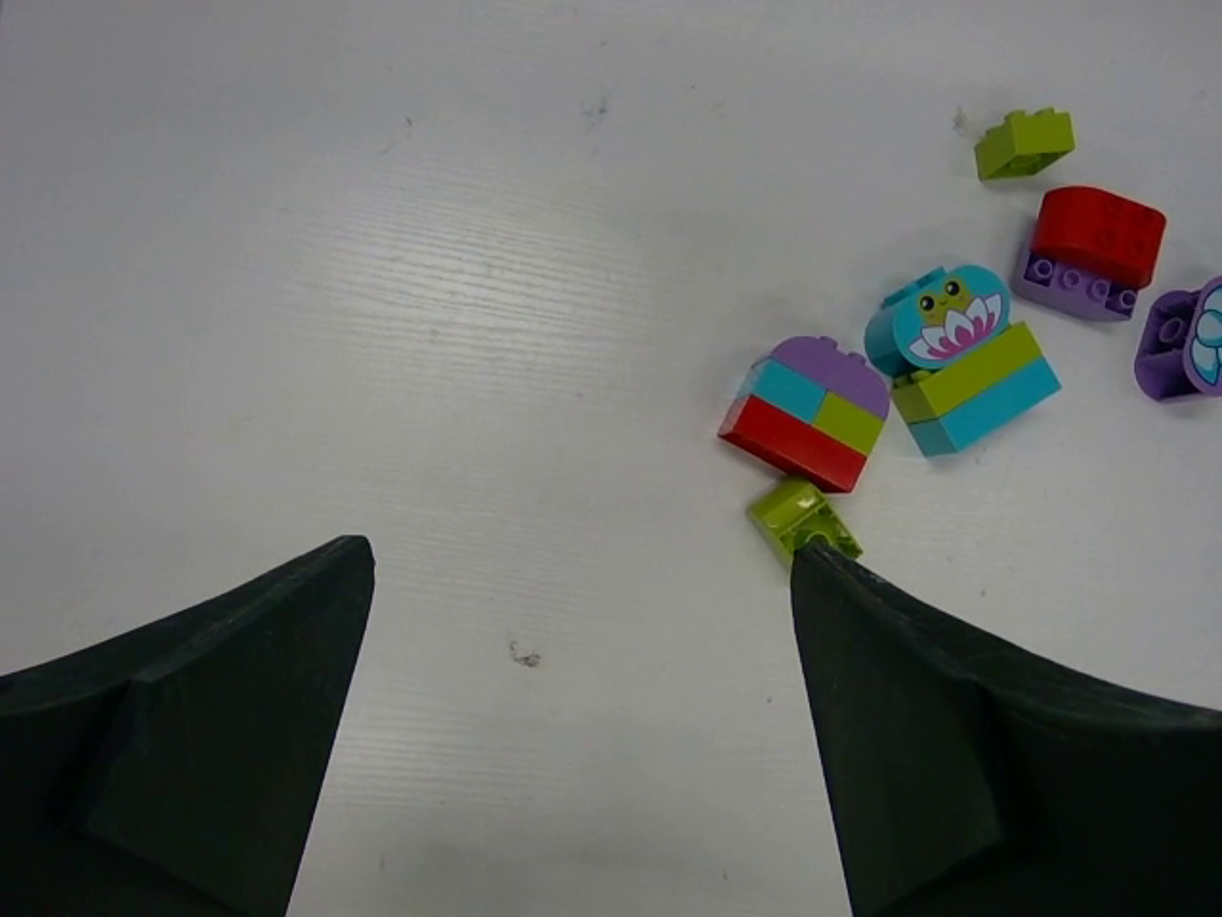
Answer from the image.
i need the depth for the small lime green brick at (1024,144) I'd say 357 mm.
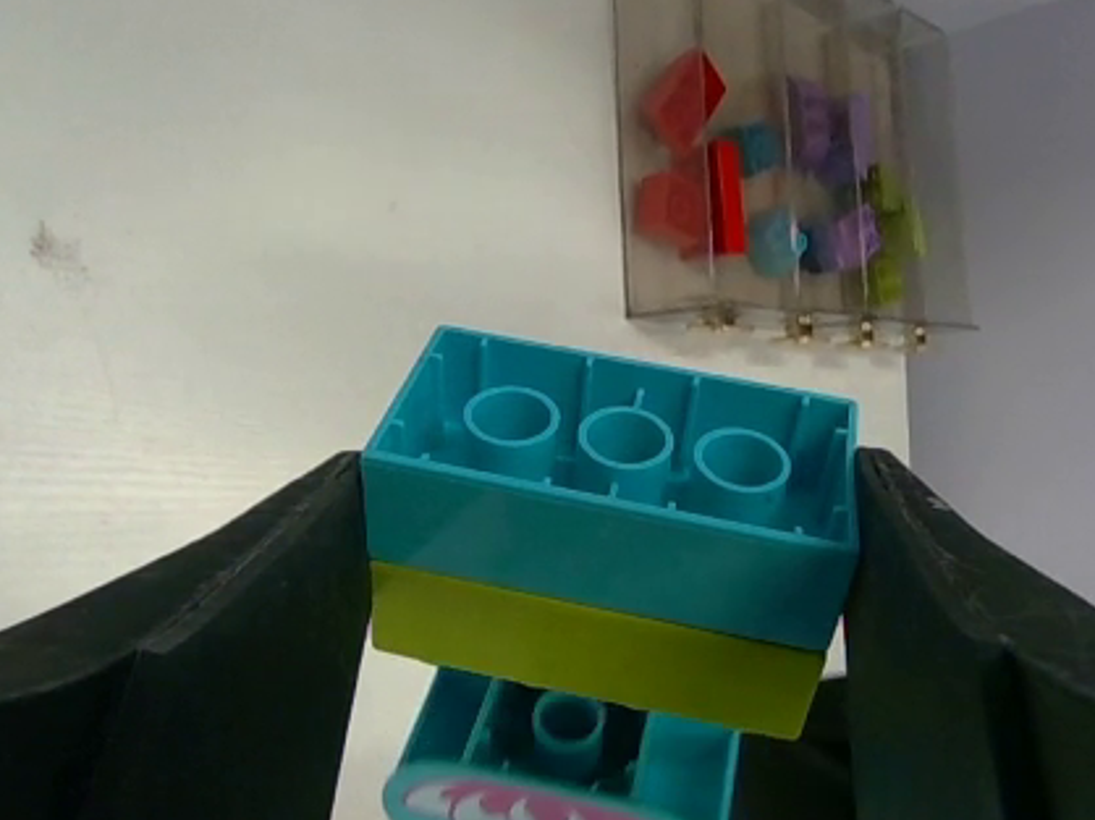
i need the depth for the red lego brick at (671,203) I'd say 543 mm.
